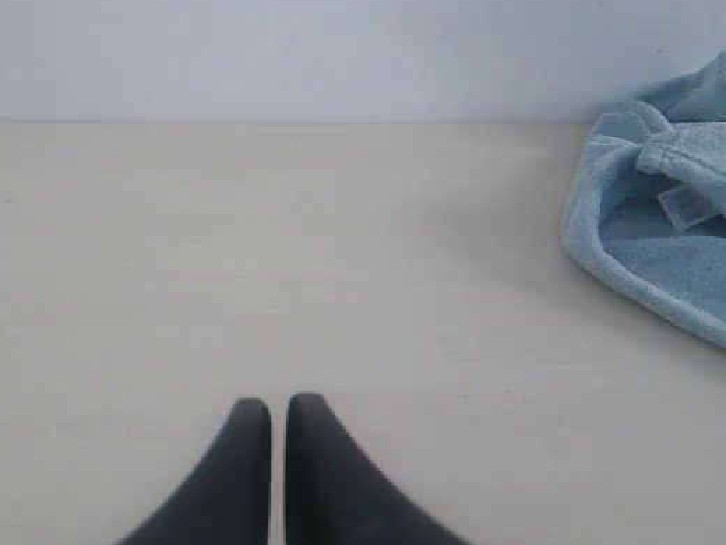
Relative to the gripper, how far over to the left or right is the towel at pixel x=656, y=228, in centimetres?
25.3 centimetres to the right

How far past the fingertips, in the pointing direction, is the towel at pixel x=656, y=228, in centimetres?
35.1 centimetres

